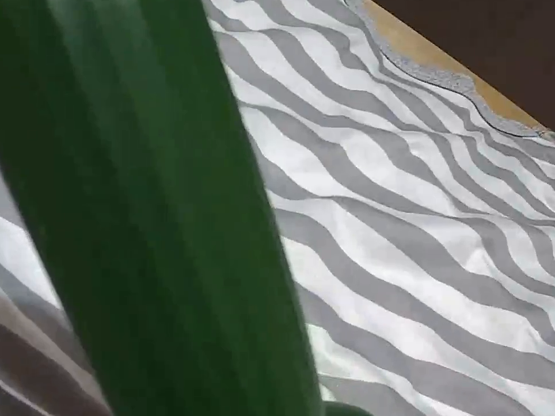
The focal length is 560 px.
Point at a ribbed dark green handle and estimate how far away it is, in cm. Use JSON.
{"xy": [79, 37], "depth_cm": 6.0}
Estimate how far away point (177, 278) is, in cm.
7.1
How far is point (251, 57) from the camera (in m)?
0.279
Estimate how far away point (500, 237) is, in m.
0.293
